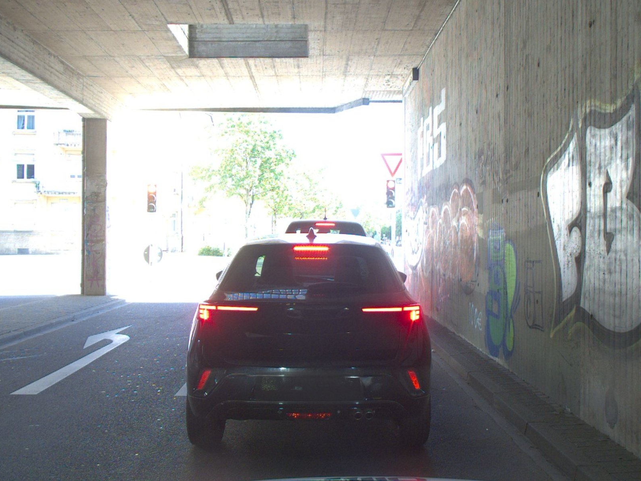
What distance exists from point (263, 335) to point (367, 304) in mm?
726

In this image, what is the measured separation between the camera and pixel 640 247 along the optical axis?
437 cm

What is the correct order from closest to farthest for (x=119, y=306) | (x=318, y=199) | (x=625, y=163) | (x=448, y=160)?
(x=625, y=163)
(x=448, y=160)
(x=119, y=306)
(x=318, y=199)

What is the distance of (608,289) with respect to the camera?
4.84 metres

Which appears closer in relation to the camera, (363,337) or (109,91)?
(363,337)

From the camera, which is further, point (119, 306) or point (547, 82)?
point (119, 306)

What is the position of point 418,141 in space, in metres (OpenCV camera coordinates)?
(2.09, -2.00, 13.65)

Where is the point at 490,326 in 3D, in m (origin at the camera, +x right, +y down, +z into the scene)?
(2.15, 1.04, 8.12)

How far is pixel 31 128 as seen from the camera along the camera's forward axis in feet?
159

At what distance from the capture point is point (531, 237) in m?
6.58

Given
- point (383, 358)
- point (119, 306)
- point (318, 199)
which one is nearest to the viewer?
point (383, 358)

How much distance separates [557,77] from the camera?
5.88m

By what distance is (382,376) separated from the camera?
14.3 ft

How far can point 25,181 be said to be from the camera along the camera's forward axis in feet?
157

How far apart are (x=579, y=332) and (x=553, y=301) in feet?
2.13

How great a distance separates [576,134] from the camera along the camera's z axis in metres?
5.40

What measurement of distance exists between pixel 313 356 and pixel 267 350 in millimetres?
339

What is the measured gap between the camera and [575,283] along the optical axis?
5.44m

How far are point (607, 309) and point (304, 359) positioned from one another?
94.0 inches

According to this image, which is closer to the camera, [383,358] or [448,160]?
[383,358]

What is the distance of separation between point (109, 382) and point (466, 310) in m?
5.04

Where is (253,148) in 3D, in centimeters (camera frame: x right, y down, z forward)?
(-571, -750, 5536)

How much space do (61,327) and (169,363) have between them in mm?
3817
